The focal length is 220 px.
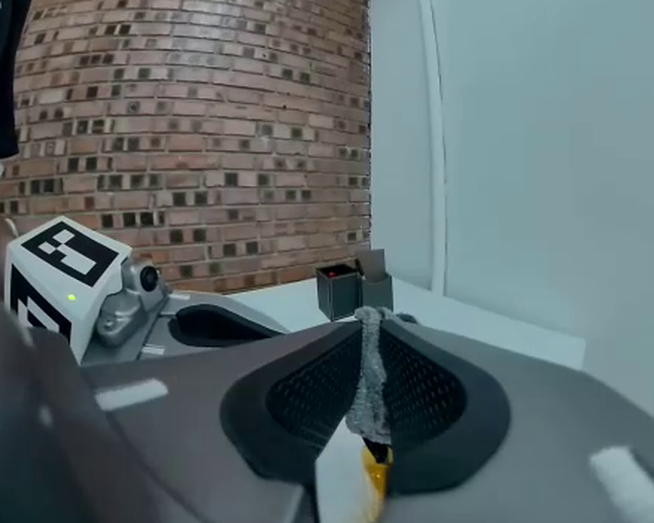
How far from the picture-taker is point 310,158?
2.563 ft

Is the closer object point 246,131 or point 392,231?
point 246,131

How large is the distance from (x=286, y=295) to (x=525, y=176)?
2.356 feet

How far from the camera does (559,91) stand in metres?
0.210

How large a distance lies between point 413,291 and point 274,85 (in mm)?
854

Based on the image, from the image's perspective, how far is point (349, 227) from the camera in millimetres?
923

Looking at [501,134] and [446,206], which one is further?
[446,206]

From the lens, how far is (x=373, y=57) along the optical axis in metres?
0.714

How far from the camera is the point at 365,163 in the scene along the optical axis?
873 millimetres

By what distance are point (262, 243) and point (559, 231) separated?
856 mm

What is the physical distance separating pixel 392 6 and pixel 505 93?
0.710m

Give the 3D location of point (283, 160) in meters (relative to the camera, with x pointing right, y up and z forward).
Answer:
(-0.164, 0.350, 0.748)

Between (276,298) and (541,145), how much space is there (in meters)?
0.795

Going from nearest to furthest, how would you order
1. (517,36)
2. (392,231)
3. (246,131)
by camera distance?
1. (517,36)
2. (246,131)
3. (392,231)

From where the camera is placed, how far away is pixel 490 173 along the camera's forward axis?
423mm

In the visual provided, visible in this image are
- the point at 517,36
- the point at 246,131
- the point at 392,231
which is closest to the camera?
the point at 517,36

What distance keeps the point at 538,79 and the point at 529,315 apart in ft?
1.812

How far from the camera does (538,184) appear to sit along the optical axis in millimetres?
323

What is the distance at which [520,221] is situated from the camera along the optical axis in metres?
0.384

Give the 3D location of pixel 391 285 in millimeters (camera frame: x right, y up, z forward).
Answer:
(159, -64, 557)

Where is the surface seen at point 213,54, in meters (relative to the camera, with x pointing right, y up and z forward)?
(-0.428, 0.655, 0.542)

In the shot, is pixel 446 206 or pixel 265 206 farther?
pixel 265 206

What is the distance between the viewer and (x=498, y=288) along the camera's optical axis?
1.551 feet
